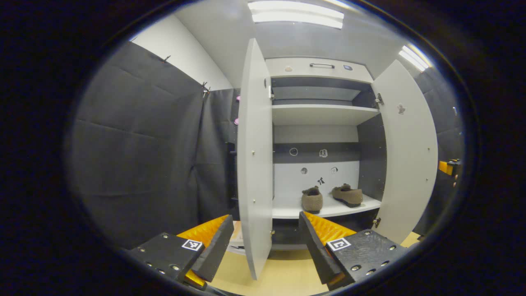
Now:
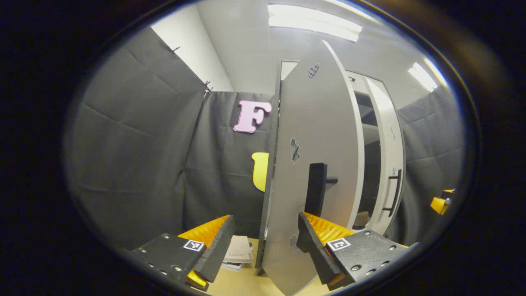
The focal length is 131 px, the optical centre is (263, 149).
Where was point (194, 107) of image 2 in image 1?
[196, 108]
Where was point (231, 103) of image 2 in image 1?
[229, 99]
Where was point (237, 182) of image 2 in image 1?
hidden
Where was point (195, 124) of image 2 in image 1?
[199, 123]
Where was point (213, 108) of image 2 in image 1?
[214, 106]
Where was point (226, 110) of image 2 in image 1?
[225, 106]
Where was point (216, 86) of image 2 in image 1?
[214, 85]
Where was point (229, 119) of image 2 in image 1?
[230, 114]
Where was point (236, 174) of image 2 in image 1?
hidden
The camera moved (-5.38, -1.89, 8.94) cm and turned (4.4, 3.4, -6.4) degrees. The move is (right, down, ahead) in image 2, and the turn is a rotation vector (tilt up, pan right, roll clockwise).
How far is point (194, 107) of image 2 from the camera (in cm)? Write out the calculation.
Match in image 1: (196, 108)
Lens distortion: too large to triangulate
Depth by eye ~ 107.1 cm
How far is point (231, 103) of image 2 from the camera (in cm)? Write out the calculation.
Match in image 1: (229, 99)
Lens distortion: too large to triangulate
Depth by eye ~ 119.9 cm
